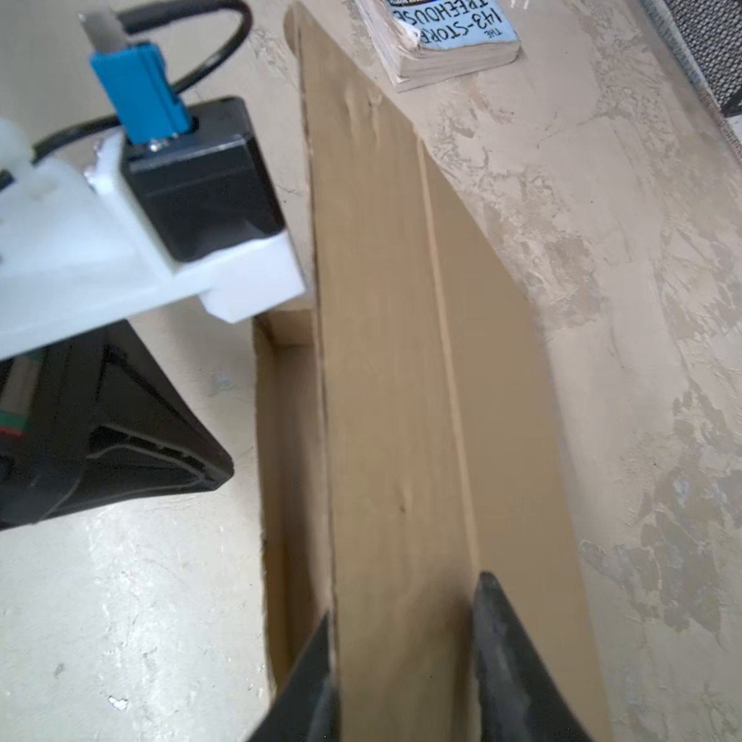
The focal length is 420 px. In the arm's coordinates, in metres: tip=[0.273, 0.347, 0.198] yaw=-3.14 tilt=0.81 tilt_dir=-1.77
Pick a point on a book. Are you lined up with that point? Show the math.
Book: pixel (449, 31)
Spot straight below the gripper: (415, 604)
Error right in the image ≈ 0.061 m
Error up in the image ≈ 0.388 m
Image right, in the arm's axes = (cos(yaw), sin(yaw)) = (cos(-3.14), sin(-3.14)) = (-1.000, -0.002)
Image up, in the arm's axes = (-sin(yaw), cos(yaw)) = (0.002, -1.000)
Move = error right * image right + error up * image up = 0.061 * (-1.000, -0.002) + 0.388 * (0.002, -1.000) = (-0.060, -0.388) m
Goal = tip + move = (0.273, 0.347) + (-0.060, -0.388) = (0.213, -0.041) m
Distance to move = sqrt((-0.060)^2 + (-0.388)^2) = 0.393 m
Lined up (within 0.02 m)? 0.393 >= 0.02, so no
